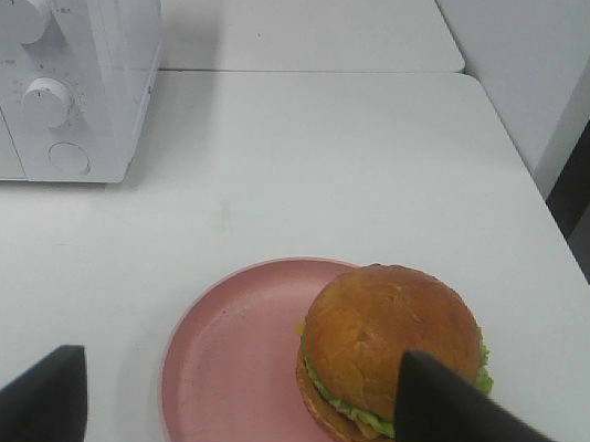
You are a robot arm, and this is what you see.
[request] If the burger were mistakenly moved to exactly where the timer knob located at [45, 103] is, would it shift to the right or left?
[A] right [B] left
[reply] B
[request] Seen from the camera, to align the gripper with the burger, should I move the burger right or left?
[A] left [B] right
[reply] A
